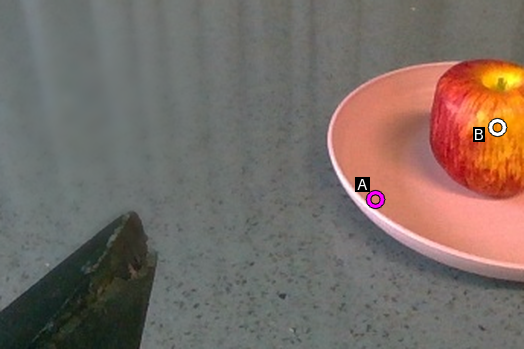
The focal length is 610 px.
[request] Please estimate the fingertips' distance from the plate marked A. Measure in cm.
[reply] 22.5
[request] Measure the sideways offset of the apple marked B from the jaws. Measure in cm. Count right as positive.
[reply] +7.2
